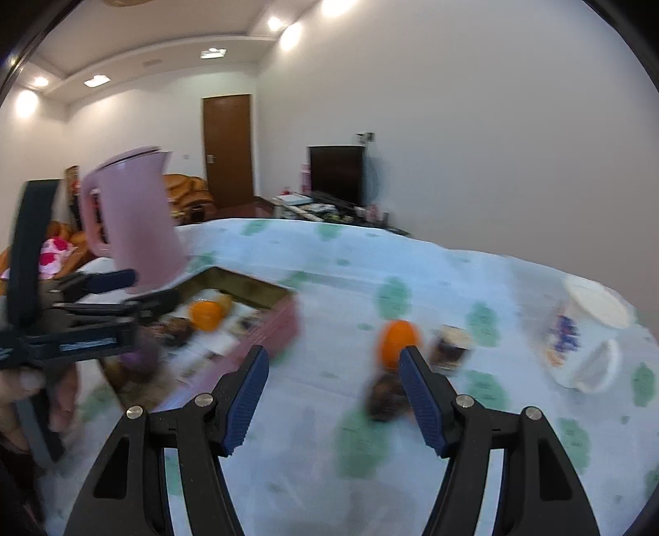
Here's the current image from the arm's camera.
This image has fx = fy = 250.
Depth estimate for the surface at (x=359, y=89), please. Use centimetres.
I'd say 149.6 centimetres.
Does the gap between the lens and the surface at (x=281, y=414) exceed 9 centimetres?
Yes.
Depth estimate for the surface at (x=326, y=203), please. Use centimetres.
Roughly 204.5 centimetres from the viewpoint.
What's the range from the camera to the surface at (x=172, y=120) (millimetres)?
Its depth is about 2841 millimetres.
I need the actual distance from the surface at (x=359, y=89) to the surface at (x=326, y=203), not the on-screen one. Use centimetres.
Straight line: 100.8 centimetres.
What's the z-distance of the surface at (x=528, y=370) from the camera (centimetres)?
Looks like 20.3 centimetres.
